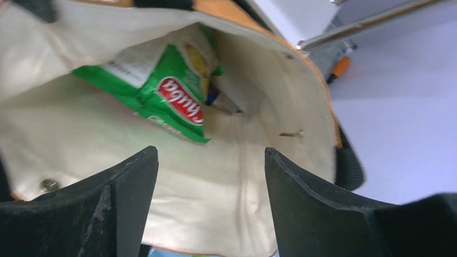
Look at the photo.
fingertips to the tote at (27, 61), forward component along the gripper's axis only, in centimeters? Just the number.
7.1
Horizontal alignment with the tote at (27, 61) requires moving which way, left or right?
left
